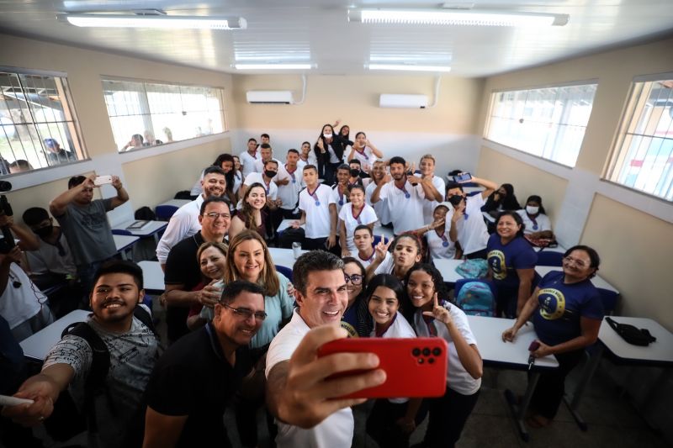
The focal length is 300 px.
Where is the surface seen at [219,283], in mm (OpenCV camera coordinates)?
(-801, 411, 2070)

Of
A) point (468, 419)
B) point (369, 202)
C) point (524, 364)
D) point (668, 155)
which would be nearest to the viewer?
point (524, 364)

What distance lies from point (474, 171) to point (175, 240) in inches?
339

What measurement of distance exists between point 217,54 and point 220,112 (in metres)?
4.33

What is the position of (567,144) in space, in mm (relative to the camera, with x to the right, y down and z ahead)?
(3854, -1334, 5023)

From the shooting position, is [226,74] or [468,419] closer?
[468,419]

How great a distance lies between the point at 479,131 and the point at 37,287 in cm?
973

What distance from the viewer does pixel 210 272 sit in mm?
2205

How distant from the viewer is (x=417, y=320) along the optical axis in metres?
2.12

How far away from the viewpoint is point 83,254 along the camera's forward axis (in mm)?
3301

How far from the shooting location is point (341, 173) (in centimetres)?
454

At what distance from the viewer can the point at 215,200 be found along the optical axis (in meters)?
2.49

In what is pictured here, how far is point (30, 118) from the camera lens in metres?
3.80

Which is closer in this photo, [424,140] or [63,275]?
[63,275]

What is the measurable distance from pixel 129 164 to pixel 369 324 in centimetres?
533

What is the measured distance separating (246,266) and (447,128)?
8.62 m

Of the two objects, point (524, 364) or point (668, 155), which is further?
point (668, 155)

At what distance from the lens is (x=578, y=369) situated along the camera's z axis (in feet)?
10.9

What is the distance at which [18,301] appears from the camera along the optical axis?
250 centimetres

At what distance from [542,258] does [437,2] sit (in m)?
3.41

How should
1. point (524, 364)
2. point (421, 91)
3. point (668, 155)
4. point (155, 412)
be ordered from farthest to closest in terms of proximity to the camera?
point (421, 91) → point (668, 155) → point (524, 364) → point (155, 412)

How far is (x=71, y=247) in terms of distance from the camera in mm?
3270

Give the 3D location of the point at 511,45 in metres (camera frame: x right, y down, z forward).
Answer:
(2.21, -2.25, 3.80)
